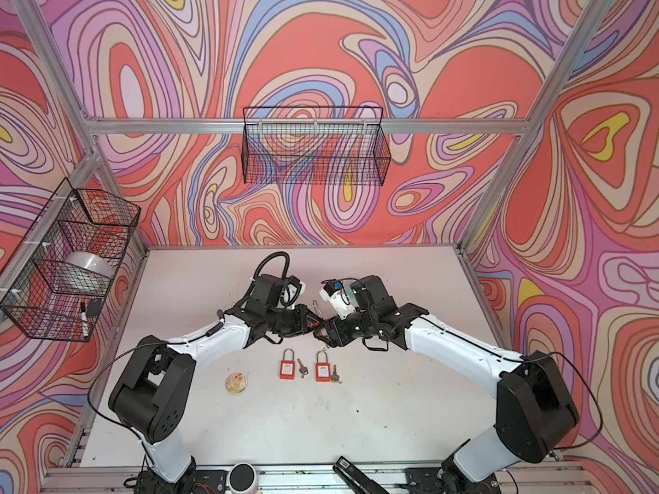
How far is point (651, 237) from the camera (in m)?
0.625
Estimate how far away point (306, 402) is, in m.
0.876
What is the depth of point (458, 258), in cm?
123.8
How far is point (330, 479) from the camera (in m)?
0.764
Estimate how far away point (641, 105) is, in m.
0.650
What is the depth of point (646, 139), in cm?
64.1
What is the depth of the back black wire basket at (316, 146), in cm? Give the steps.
Real size ≈ 23.8 cm
Endpoints: (316, 106), (316, 185)
Apparent size = 185 - 106 = 79 px
Focal length ≈ 340 px
Distance = focal length · real size / apparent size = 340 · 23.8 / 79 = 102.4 cm
